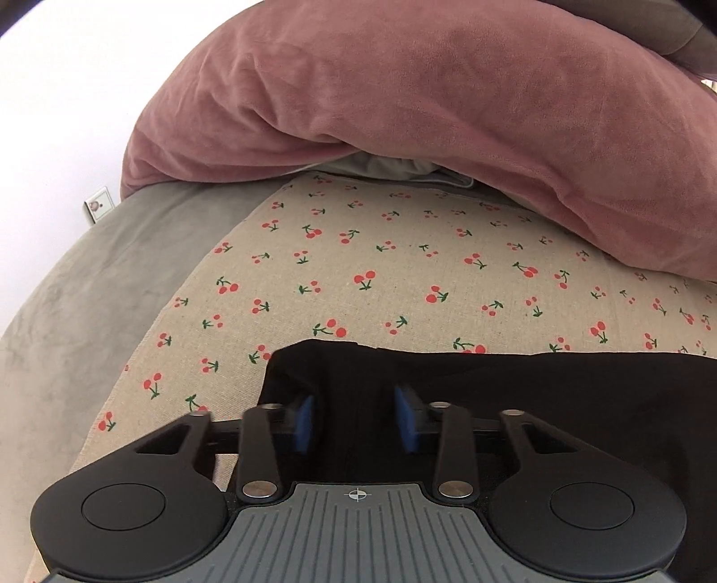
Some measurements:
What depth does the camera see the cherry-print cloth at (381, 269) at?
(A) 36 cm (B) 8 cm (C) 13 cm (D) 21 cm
(D) 21 cm
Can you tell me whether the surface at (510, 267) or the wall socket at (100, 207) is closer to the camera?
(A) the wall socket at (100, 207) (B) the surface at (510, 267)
(B) the surface at (510, 267)
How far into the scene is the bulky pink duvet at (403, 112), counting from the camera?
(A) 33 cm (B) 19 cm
(B) 19 cm
